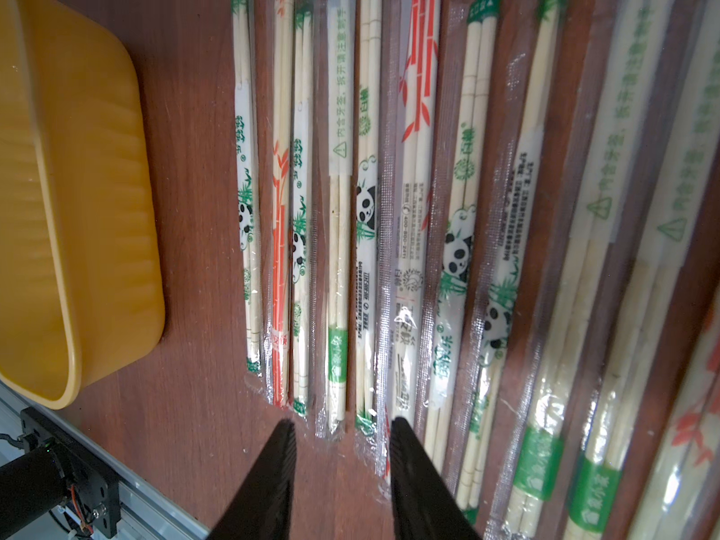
1. Next target the shallow yellow tray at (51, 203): what gripper-frame move gets the fingertips there?
It needs 15.1cm left, 4.7cm up and 8.6cm forward.
